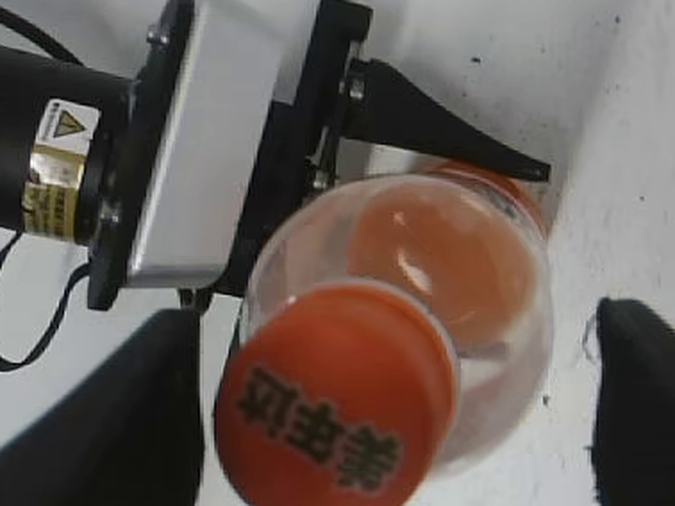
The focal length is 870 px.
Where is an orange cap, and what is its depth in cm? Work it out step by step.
Position in the image: (334, 408)
Endpoints: (241, 494), (435, 328)
Size in the image = √((435 - 241)² + (494 - 328)²) = 255 px
Actual size ≈ 3.4 cm
Depth = focal length × actual size / size in the image = 870 × 3.4 / 255 = 11.6 cm
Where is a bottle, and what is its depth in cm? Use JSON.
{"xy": [397, 331], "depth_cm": 11.8}
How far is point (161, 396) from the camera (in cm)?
10.1
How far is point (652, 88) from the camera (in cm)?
33.0
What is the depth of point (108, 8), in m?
0.362
